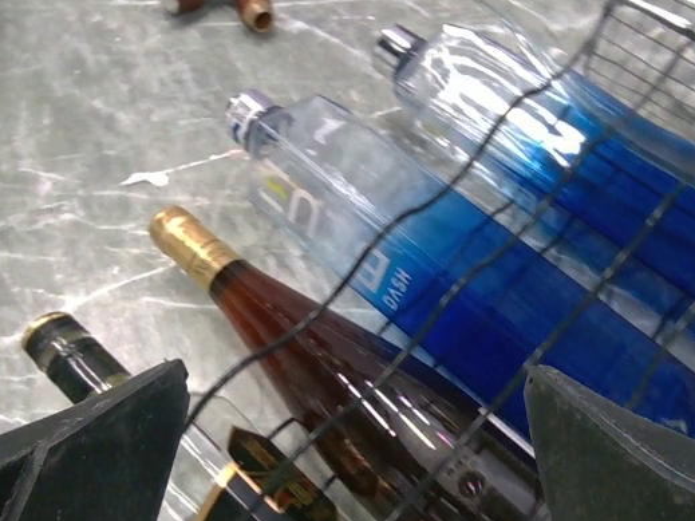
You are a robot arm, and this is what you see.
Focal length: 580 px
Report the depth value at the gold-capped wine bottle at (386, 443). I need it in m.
Approximately 0.265 m.
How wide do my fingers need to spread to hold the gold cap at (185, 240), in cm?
2.6 cm, roughly.
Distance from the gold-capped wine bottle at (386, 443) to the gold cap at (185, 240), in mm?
They're about 169 mm apart.
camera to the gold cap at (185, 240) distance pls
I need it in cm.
Estimated at 33.6 cm.
